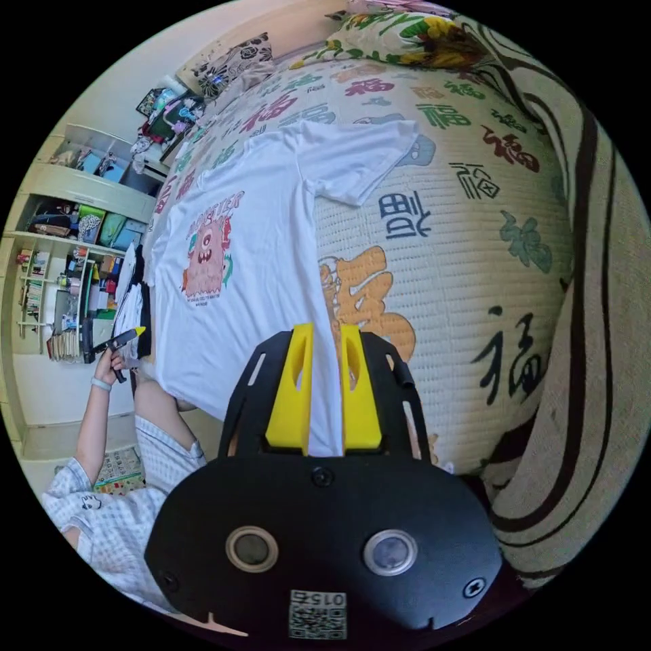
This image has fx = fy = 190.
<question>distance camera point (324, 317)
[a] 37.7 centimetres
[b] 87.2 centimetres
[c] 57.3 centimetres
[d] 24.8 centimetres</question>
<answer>[d] 24.8 centimetres</answer>
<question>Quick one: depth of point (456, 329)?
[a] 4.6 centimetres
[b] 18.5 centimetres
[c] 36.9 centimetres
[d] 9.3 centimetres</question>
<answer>[b] 18.5 centimetres</answer>
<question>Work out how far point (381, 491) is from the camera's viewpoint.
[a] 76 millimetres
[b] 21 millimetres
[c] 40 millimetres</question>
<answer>[c] 40 millimetres</answer>
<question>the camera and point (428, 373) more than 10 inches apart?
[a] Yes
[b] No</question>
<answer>[b] No</answer>
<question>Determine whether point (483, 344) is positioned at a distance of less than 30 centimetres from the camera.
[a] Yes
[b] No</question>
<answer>[a] Yes</answer>
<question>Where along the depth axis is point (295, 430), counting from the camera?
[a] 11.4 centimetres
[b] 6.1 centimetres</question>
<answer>[b] 6.1 centimetres</answer>
